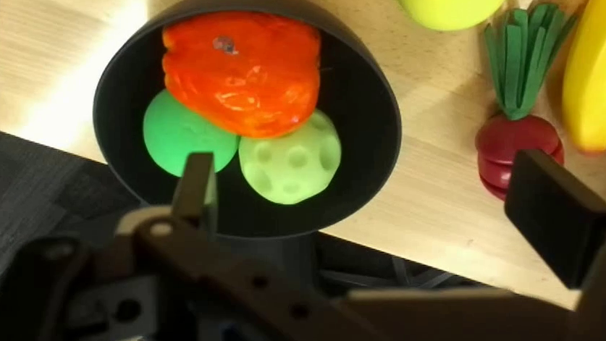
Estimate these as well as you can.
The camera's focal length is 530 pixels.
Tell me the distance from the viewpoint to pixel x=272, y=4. 24.4 centimeters.
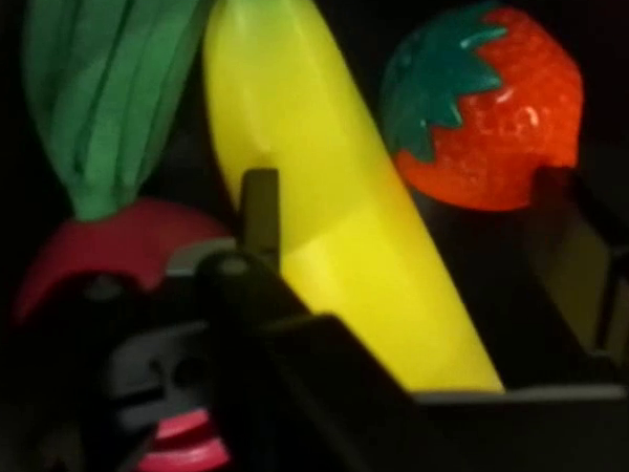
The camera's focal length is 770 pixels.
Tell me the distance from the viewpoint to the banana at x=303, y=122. 15.0 centimeters.
